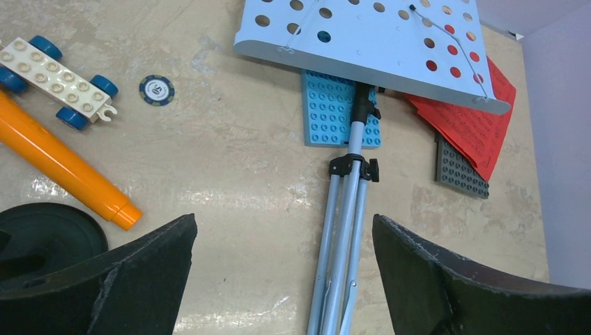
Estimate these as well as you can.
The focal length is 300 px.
If you listed the objects in the order a Hebrew reader scans a line, which comes last, the small wheeled brick car at x=55, y=84 or the round disc at x=156, y=89? Answer: the small wheeled brick car
If one sentence says the round disc at x=156, y=89 is not left of centre and another says the round disc at x=156, y=89 is not right of centre, which sentence is wrong, the second or the first? Answer: the first
